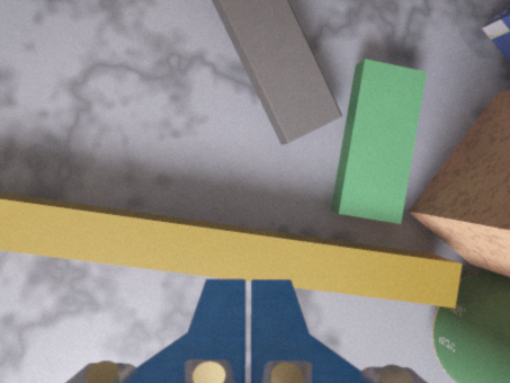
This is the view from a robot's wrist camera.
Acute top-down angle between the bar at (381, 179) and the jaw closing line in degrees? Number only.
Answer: 81
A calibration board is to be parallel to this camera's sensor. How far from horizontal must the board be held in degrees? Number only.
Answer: 9
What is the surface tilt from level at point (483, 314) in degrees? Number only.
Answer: 90
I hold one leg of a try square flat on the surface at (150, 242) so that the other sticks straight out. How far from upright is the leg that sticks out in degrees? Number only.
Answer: 0
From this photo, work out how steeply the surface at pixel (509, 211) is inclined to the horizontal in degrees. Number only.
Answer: 90
